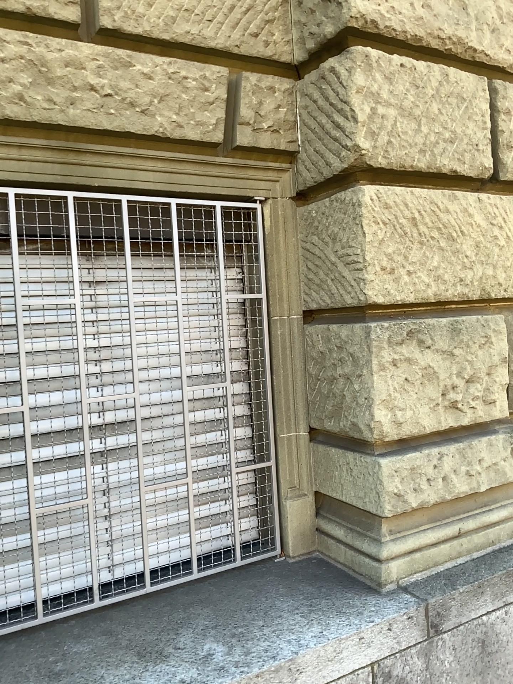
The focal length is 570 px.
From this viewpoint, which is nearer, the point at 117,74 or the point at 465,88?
the point at 117,74

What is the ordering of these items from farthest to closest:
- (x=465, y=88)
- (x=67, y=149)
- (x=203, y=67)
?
(x=465, y=88) → (x=203, y=67) → (x=67, y=149)

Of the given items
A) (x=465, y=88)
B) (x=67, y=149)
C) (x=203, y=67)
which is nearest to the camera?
(x=67, y=149)

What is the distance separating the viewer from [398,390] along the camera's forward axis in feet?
6.97

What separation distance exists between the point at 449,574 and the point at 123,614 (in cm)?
122

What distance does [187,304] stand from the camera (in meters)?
2.36

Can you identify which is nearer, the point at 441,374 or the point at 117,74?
the point at 117,74

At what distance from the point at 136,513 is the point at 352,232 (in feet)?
4.53

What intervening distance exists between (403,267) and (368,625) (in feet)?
4.16

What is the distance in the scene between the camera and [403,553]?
2168mm

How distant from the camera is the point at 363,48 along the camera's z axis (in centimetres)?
216

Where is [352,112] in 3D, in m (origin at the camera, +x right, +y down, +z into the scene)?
(0.35, -0.80, 2.05)

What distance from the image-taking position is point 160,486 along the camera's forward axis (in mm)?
2324

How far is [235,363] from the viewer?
2422 millimetres

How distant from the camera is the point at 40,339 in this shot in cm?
207

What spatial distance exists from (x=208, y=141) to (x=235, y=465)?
1.34 m

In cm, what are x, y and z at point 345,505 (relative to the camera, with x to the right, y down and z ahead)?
(37, 70, 232)

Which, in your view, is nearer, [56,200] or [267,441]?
[56,200]

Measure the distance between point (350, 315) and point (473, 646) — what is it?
1.33 meters

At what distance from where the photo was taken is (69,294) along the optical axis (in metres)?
2.13

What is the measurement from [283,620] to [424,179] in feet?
5.62

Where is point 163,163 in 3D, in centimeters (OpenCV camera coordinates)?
(-35, -65, 215)

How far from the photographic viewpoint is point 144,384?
2.29m
